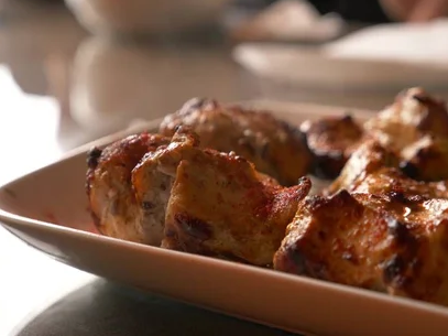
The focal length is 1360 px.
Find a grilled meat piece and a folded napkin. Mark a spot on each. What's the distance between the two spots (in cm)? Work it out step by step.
Grilled meat piece: at (428, 252), depth ~ 37.2 cm
Folded napkin: at (290, 23), depth ~ 102.6 cm
Offset in the image plane ~ 12.5 cm
Depth offset = 102.6 - 37.2 = 65.4 cm
Straight-line distance = sqrt(offset in the image plane**2 + depth offset**2) = sqrt(12.5**2 + 65.4**2) = 66.6 cm
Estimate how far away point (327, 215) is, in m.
0.387
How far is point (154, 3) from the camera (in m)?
0.931
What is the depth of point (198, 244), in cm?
40.2
